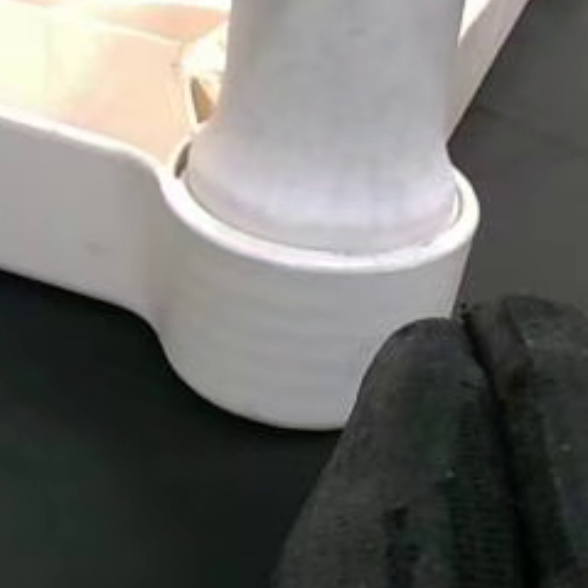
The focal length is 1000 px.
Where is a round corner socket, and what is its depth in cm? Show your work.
Location: (274, 328)
Endpoints: (156, 301), (453, 301)
Size in pixels = 453 − 156 = 297 px
True size ≈ 5.9 cm
Depth = focal length × true size ÷ size in pixels = 1000 × 5.9 ÷ 297 = 19.9 cm
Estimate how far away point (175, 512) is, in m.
0.176
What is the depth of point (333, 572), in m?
0.062
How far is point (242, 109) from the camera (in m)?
0.175
